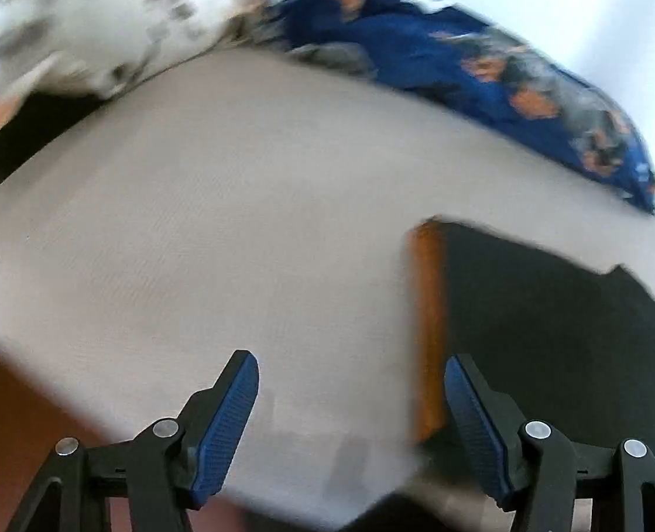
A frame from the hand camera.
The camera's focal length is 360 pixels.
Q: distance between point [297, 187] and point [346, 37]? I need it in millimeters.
Close to 331 millimeters.

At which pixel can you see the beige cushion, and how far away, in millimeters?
[173, 218], 217 millimeters

